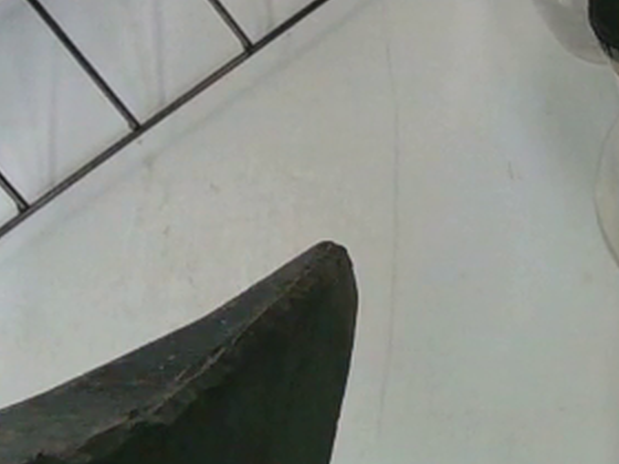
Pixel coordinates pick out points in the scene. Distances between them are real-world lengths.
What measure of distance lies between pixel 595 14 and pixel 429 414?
11.78 inches

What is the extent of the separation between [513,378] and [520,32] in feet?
0.650

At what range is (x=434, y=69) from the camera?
1.805 feet

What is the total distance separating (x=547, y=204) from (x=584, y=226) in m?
0.025

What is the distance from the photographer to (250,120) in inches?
23.79

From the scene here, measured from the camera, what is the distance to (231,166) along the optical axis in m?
0.598

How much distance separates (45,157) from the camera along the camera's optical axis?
67.8cm

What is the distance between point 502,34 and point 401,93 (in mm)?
69

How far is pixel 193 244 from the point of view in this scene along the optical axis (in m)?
0.592

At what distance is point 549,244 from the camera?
0.478 meters

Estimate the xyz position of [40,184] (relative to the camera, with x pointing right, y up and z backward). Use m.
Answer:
(-0.165, 0.033, -0.670)

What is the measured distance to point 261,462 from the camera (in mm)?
112

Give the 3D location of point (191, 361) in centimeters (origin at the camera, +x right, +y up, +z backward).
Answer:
(-1.1, -1.3, -10.3)

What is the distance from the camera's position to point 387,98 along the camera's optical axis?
21.99 inches

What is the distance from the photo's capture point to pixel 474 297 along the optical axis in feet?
1.607

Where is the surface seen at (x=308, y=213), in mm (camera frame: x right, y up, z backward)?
(2, 11, -560)

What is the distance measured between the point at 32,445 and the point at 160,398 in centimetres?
1.4

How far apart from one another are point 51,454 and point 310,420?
0.057 m
